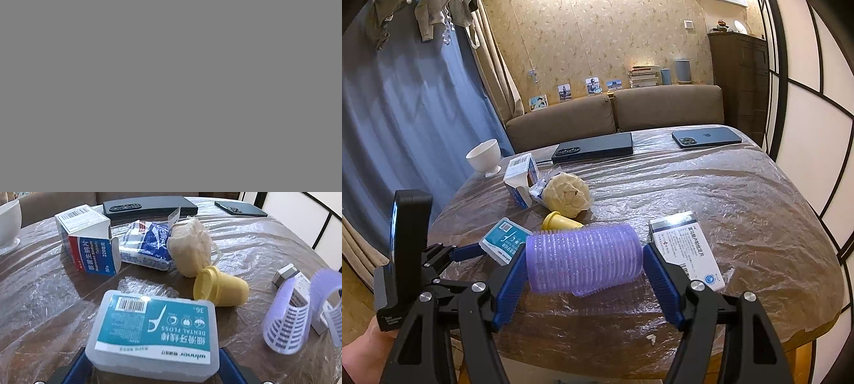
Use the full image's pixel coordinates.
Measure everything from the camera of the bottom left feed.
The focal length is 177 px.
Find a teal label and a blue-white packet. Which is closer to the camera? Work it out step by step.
Teal label: at (155, 333), depth ≈ 10.2 cm
Blue-white packet: at (145, 244), depth ≈ 16.7 cm
Comparison: 10.2 < 16.7
Closer to the camera: teal label
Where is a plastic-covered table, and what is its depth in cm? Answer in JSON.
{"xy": [19, 302], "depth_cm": 14.4}
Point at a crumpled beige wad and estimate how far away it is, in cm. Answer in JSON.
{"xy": [190, 247], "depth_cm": 13.8}
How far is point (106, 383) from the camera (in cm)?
10.7
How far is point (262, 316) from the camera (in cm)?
14.6
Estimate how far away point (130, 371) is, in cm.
10.0
